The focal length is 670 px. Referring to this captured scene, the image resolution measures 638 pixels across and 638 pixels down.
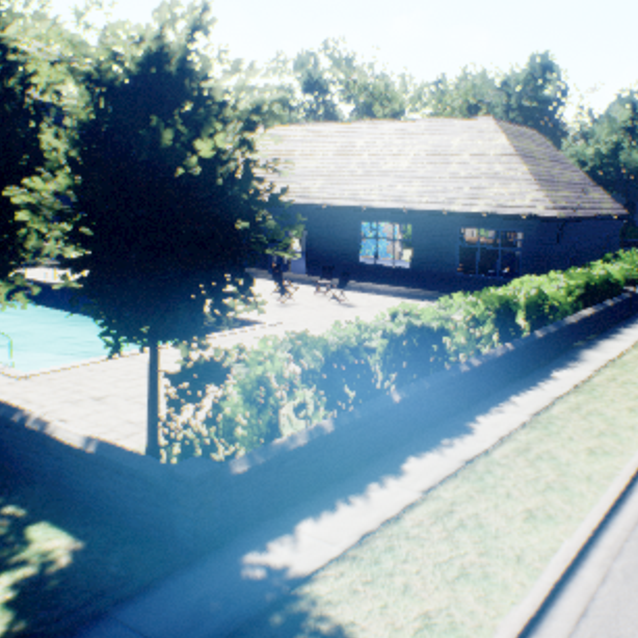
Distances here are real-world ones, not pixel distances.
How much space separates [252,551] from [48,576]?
209 centimetres

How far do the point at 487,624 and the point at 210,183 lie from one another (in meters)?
5.62

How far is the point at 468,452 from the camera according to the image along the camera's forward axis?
1045 centimetres

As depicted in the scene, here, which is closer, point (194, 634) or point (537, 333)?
point (194, 634)

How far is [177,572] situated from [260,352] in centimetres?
361

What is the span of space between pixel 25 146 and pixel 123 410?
4880 mm

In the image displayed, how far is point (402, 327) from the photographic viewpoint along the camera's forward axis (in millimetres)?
11770

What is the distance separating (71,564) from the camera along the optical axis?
7.65 metres

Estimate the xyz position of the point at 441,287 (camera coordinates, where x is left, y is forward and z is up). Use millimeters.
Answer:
(-5289, 27775, 1374)

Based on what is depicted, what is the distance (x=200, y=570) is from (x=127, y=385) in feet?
24.3

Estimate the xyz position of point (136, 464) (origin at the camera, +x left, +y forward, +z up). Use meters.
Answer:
(2.11, 8.24, -1.69)

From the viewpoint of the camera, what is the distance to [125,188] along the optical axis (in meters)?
8.93

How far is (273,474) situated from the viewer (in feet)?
28.3

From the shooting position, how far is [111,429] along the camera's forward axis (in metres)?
11.7

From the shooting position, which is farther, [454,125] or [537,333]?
[454,125]

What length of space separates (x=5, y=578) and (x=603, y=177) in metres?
60.9

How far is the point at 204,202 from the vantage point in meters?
8.57

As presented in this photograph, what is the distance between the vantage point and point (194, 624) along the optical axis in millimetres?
6454

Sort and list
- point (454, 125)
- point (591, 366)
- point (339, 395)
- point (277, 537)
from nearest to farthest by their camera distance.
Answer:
point (277, 537) → point (339, 395) → point (591, 366) → point (454, 125)

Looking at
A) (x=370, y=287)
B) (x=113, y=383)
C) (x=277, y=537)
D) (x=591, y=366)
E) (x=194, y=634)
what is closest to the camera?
(x=194, y=634)

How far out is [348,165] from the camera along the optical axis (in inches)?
1277

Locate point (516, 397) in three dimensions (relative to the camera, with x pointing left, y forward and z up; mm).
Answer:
(-4017, 13207, -1562)

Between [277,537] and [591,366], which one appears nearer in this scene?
[277,537]
